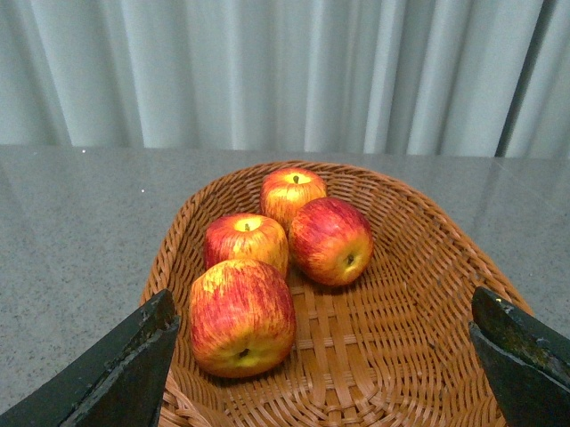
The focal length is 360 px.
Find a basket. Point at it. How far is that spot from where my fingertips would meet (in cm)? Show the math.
Where the fingertips would meet: pixel (315, 293), depth ≈ 10.2 cm
Basket: pixel (383, 356), depth ≈ 25.0 cm
Forward = object depth - fingertip depth = 25.0 - 10.2 = 14.8 cm
Right of the fingertips ≈ 6.1 cm
Down from the fingertips ≈ 7.6 cm
Distance = √(forward² + right² + down²) = √(14.8² + 6.1² + 7.6²) = 17.7 cm
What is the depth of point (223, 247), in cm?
25.5
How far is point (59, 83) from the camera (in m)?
0.60
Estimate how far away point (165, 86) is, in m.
0.62
